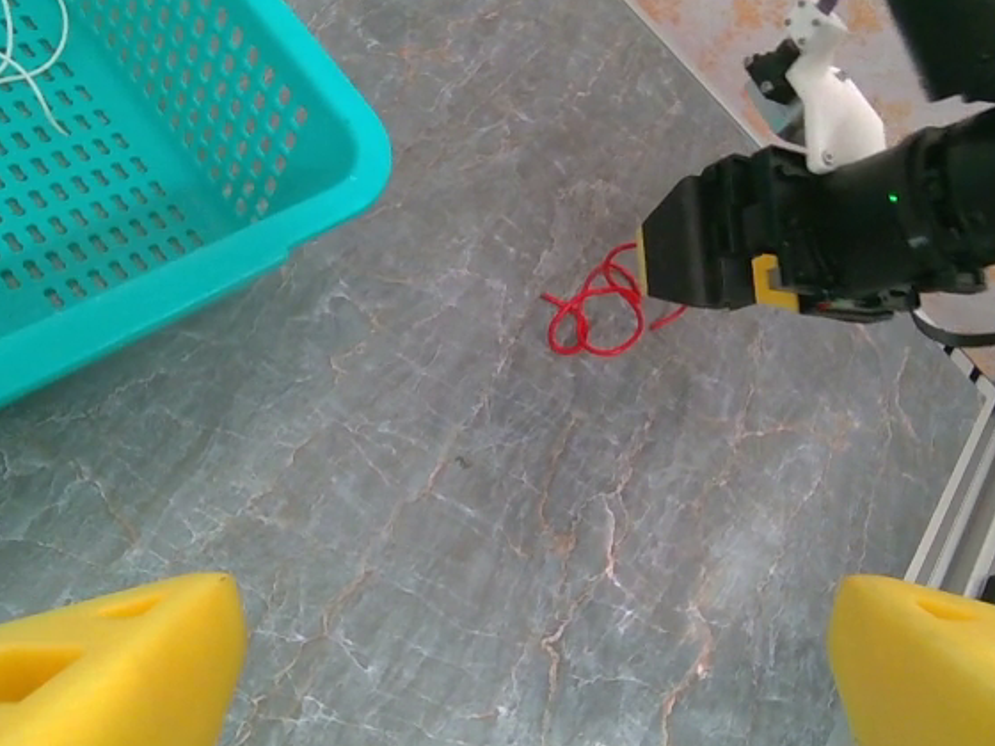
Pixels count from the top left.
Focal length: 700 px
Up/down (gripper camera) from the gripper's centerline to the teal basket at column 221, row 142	up
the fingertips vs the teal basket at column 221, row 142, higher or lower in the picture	lower
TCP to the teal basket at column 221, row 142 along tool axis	0.246 m
